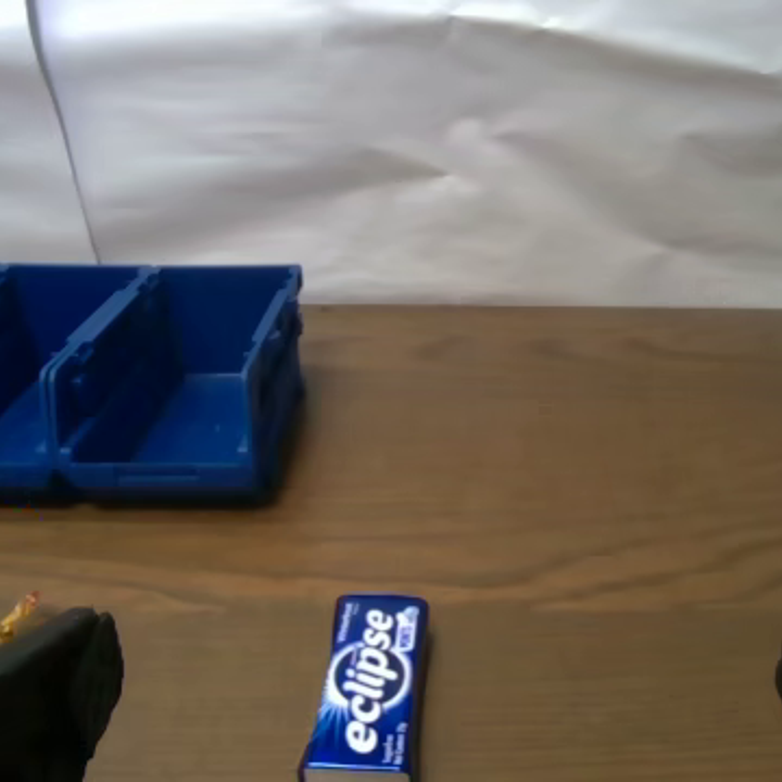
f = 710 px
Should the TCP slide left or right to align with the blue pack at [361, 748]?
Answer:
left
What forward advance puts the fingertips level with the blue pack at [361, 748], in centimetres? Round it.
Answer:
8
